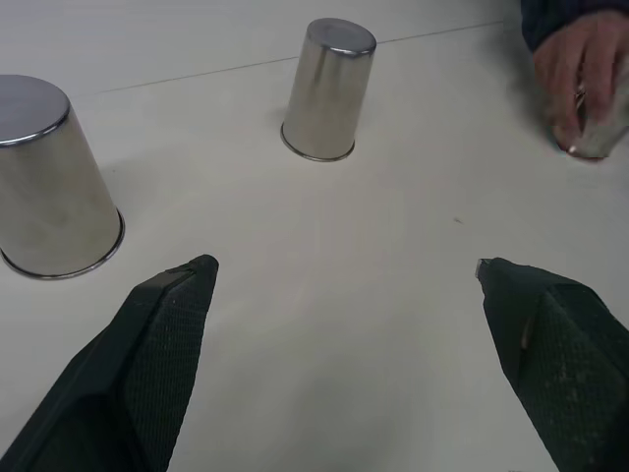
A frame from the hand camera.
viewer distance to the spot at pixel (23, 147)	14.8 cm
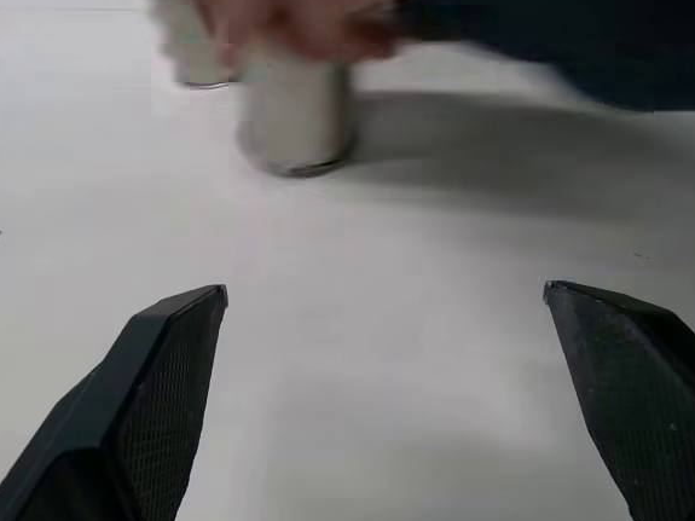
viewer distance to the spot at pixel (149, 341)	7.0 cm
